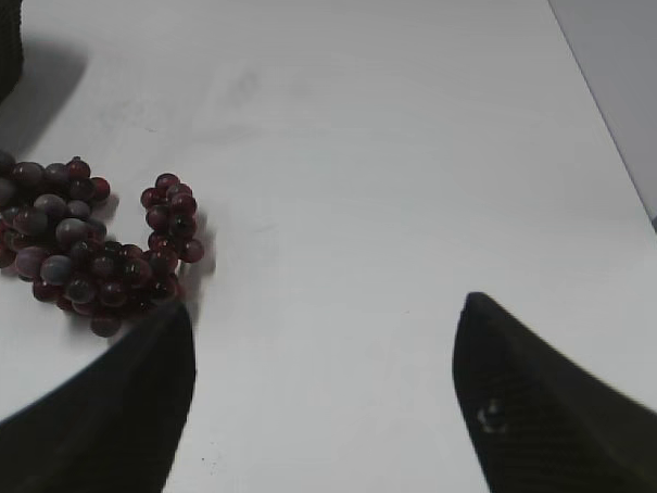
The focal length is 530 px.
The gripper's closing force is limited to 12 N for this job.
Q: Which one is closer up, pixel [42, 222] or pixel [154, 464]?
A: Pixel [154, 464]
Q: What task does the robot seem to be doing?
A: It seems to be moving its open gripper over a white surface, perhaps to pick something up.
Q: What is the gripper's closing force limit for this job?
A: The closing force limit is 12 N.
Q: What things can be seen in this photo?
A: Dark red grapes, a white tabletop, two dark gripper fingers and part of a dark object at the top left corner are in view.
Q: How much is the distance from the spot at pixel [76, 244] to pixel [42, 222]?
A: 1.5 in
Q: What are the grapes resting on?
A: The grapes are resting on the white tabletop.
